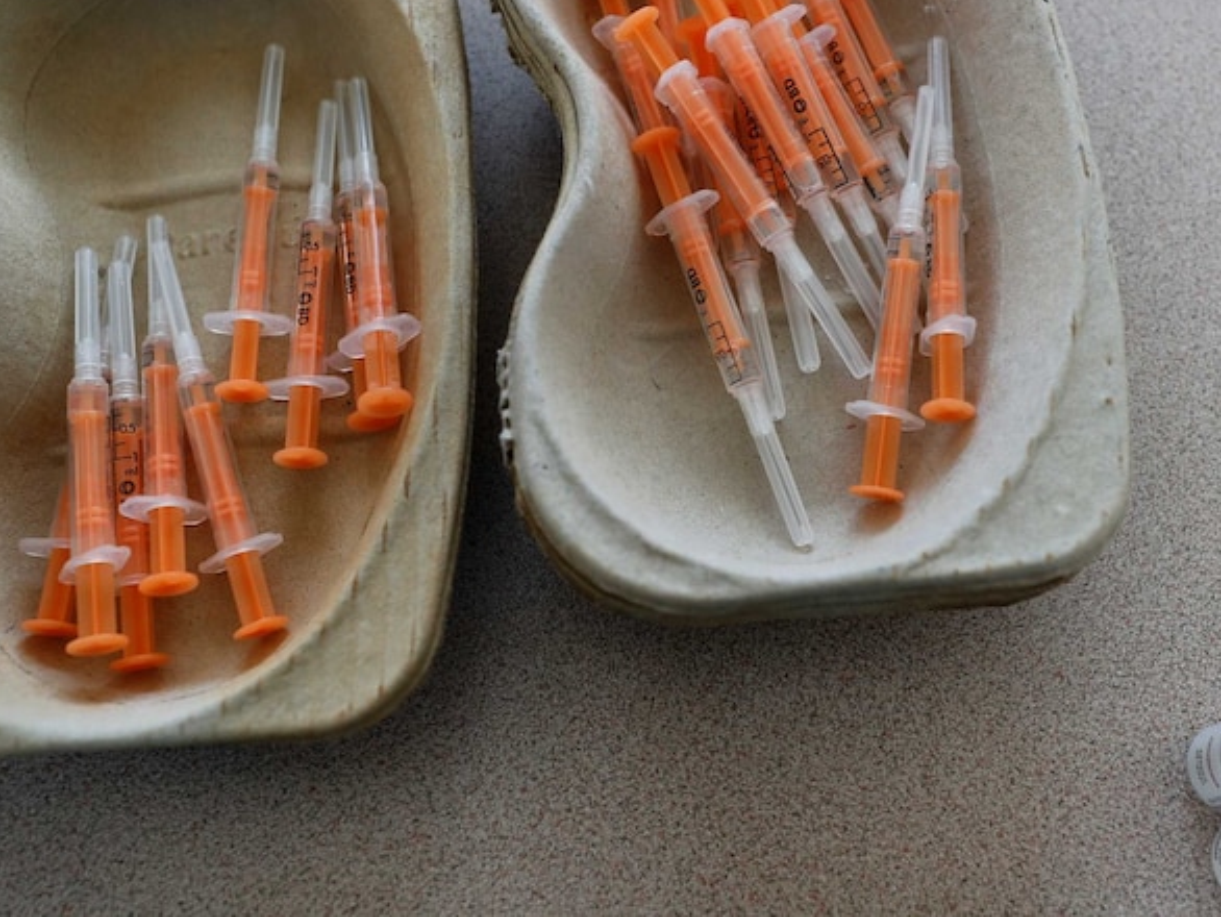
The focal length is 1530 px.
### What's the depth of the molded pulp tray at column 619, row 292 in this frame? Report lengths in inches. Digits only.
17.2

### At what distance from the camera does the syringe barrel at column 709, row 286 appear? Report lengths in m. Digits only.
0.438

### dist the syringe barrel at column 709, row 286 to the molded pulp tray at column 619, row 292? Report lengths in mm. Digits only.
26

